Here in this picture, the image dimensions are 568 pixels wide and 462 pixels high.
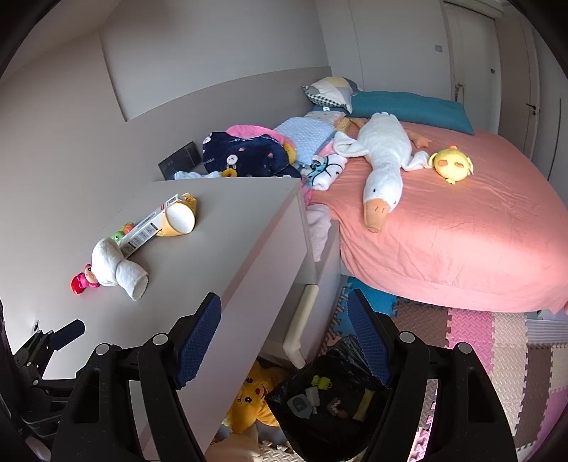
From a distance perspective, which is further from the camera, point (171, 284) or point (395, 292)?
point (395, 292)

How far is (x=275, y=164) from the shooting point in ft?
1.960

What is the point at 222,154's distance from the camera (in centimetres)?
64.3

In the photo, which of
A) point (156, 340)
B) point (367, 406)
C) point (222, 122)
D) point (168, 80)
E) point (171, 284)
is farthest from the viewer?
point (222, 122)

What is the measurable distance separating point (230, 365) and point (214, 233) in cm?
19.2

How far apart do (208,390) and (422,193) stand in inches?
34.50

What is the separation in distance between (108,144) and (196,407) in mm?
638

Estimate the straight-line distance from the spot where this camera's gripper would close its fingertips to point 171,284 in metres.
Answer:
0.197

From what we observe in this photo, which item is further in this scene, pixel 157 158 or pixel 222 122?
pixel 222 122

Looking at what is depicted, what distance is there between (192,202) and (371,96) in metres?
1.764

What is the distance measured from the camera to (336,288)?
887 mm

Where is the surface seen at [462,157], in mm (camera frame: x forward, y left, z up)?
(674, -791, 361)

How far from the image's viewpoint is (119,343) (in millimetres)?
196

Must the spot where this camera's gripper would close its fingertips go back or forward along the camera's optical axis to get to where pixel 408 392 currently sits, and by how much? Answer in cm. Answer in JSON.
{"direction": "back", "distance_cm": 8.4}

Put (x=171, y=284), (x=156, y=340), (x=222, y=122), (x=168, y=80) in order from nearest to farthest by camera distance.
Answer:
(x=156, y=340) < (x=171, y=284) < (x=168, y=80) < (x=222, y=122)

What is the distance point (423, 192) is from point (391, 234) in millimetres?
242

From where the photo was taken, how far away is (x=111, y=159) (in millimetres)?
435

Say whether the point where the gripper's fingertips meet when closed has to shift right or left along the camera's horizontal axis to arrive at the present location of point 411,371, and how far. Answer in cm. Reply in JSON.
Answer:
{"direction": "right", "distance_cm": 4.2}

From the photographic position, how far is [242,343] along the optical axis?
0.279 metres

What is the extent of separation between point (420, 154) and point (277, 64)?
40.70 inches

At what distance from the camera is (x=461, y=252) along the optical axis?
587 mm

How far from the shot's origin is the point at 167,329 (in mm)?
207

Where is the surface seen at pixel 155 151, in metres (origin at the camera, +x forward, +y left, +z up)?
(0.566, 0.408, 0.277)

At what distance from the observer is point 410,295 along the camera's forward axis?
821 millimetres

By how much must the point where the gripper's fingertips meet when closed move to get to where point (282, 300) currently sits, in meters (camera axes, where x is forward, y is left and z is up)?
(0.261, 0.005, -0.076)

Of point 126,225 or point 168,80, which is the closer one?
point 126,225

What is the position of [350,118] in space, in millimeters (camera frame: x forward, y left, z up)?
(1463, -519, 942)
